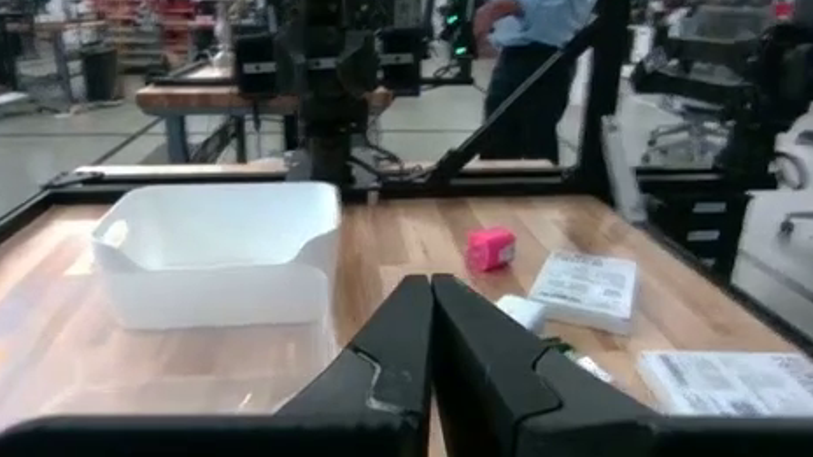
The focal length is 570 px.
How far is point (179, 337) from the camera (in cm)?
45.4
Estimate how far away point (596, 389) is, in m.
0.064
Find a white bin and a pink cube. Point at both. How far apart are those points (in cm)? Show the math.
White bin: pixel (214, 253), depth ≈ 57.7 cm
Pink cube: pixel (491, 253), depth ≈ 56.9 cm
Difference in the image plane ≈ 28.0 cm
Depth difference = 57.7 - 56.9 = 0.8 cm
Total distance = sqrt(difference in the image plane^2 + depth difference^2) = sqrt(28.0^2 + 0.8^2) = 28.0 cm
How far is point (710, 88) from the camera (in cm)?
91.7
